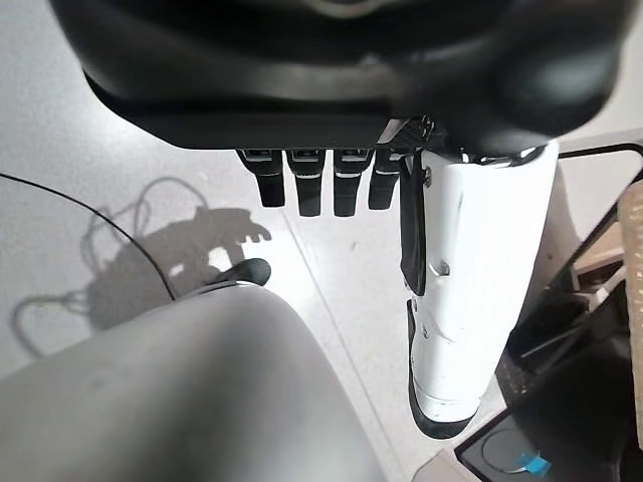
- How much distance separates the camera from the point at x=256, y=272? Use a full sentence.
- The camera sees the point at x=256, y=272 at a depth of 58.5 cm.
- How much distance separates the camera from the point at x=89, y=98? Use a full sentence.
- The camera sees the point at x=89, y=98 at a depth of 52.8 cm.
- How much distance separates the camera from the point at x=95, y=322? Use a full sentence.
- The camera sees the point at x=95, y=322 at a depth of 53.3 cm.
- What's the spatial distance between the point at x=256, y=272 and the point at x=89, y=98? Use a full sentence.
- The Euclidean distance from the point at x=256, y=272 to the point at x=89, y=98 measures 39.1 cm.
